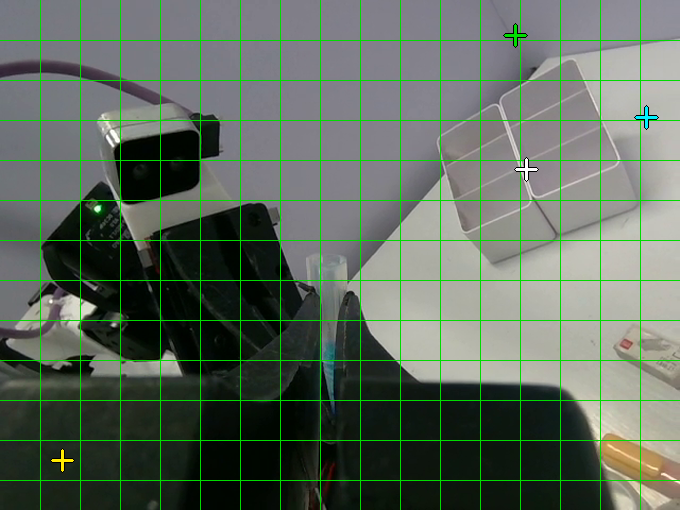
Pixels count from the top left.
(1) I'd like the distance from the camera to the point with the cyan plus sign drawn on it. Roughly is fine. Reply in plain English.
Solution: About 54 centimetres.
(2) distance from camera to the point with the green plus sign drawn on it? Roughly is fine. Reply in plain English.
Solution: Maybe 81 centimetres.
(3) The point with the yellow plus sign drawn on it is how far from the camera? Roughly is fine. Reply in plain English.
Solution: Roughly 3 centimetres.
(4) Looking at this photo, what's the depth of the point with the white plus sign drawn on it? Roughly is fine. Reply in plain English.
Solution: Somewhere near 50 centimetres.
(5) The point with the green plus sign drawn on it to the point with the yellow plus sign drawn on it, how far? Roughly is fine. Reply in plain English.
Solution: Somewhere around 96 centimetres.
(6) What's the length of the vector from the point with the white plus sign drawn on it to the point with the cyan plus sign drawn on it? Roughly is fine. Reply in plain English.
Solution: It's about 20 centimetres.
